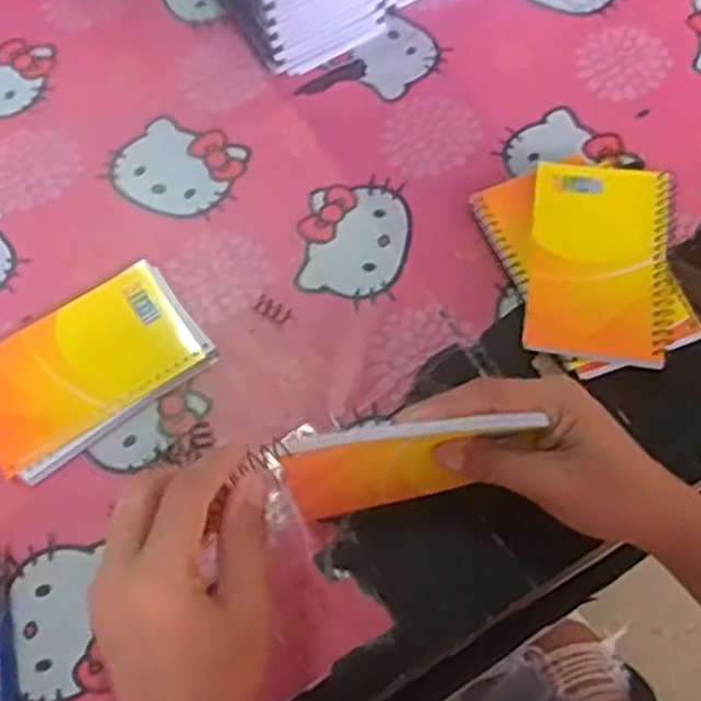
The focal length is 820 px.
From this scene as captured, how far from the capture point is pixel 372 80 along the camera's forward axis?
0.579 metres

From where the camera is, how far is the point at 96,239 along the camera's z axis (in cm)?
54.0

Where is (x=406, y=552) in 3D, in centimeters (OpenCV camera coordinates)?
(3.1, 11.0, 44.0)

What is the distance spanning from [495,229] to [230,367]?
184 mm

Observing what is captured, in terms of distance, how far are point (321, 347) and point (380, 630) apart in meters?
0.169

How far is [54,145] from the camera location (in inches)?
22.49

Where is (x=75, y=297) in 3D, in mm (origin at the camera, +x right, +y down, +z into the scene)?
(-170, -32, 521)

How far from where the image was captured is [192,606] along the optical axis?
0.333 metres

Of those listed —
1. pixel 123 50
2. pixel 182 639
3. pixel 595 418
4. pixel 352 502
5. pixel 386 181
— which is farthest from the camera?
pixel 123 50

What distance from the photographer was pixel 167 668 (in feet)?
1.084

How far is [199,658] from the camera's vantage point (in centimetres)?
33.3

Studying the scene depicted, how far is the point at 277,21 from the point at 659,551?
1.301 ft

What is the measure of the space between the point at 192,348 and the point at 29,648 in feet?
0.611

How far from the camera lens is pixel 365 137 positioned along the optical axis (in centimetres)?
56.2

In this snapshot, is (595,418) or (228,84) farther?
(228,84)

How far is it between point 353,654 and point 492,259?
0.248 metres

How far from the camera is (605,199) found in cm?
50.4

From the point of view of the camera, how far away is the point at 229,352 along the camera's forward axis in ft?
1.636

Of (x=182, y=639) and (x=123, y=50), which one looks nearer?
(x=182, y=639)

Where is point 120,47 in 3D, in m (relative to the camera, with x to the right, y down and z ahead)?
(-0.164, -0.216, 0.609)

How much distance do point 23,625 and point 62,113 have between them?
1.119ft

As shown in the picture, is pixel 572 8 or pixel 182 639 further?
pixel 572 8

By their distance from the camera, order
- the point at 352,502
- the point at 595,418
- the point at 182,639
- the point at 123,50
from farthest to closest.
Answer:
1. the point at 123,50
2. the point at 352,502
3. the point at 595,418
4. the point at 182,639
